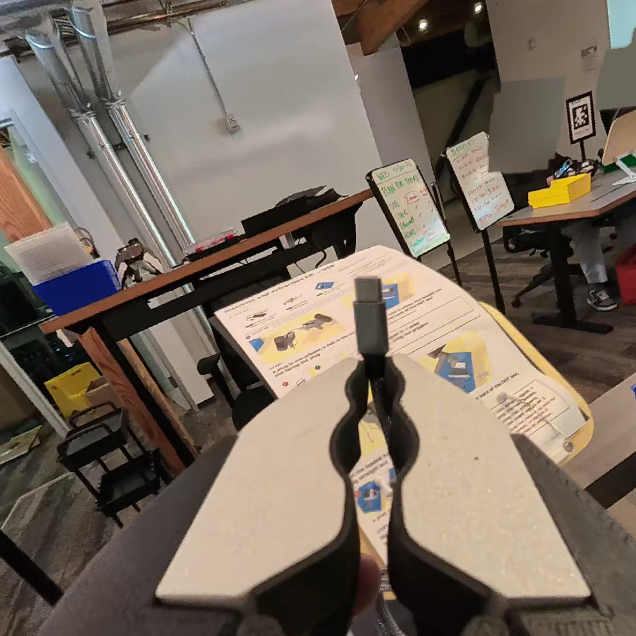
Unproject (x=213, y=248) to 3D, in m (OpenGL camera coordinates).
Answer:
(-0.324, 0.207, -1.569)

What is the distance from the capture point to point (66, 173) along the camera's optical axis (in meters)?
3.610

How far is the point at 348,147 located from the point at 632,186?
308.7 cm

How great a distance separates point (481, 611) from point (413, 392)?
55mm

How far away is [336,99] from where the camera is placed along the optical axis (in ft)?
15.683

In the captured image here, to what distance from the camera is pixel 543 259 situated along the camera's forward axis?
13.496ft

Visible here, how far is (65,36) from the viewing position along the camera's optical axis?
10.934ft

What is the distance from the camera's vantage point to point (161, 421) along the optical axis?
185.7cm

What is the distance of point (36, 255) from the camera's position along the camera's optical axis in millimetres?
1429

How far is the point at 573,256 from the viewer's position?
10.664 feet

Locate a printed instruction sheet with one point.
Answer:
(396, 321)

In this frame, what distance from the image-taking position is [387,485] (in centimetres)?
41.1

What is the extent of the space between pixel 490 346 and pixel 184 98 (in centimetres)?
447.1

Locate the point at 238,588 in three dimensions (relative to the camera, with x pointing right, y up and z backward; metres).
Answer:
(-0.011, -0.040, -0.060)
